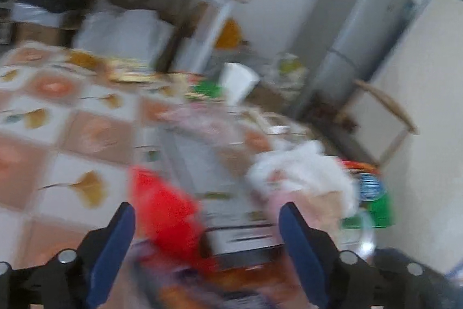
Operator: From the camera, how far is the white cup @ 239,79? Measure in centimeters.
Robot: About 53.5 cm
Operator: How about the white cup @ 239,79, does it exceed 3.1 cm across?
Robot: Yes
